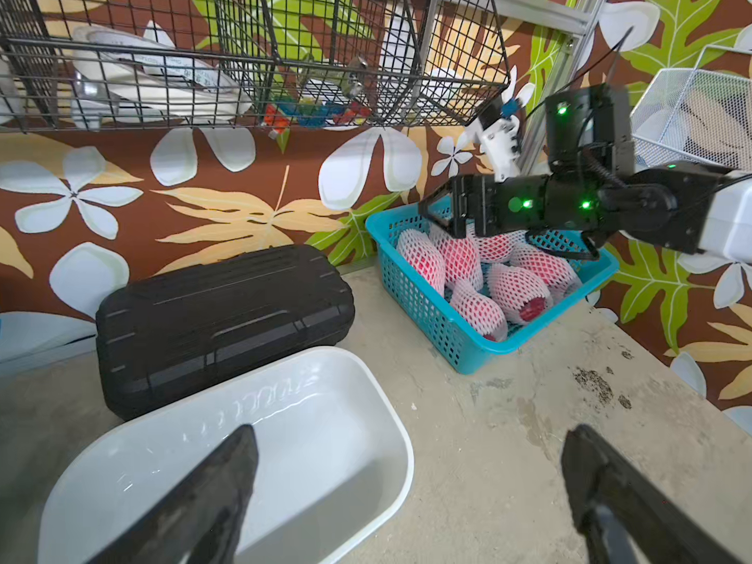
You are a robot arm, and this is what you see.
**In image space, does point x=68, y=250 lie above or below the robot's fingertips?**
Above.

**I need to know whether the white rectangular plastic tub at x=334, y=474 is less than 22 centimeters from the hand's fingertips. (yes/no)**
No.

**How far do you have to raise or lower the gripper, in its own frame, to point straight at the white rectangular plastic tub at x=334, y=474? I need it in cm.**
24.8 centimeters down.

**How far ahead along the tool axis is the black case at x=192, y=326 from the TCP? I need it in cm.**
21.8 centimeters.

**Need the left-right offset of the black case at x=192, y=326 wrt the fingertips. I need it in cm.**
22.2 centimeters left.

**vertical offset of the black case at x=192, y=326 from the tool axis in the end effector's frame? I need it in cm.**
13.7 centimeters down.

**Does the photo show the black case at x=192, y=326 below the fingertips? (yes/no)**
No.

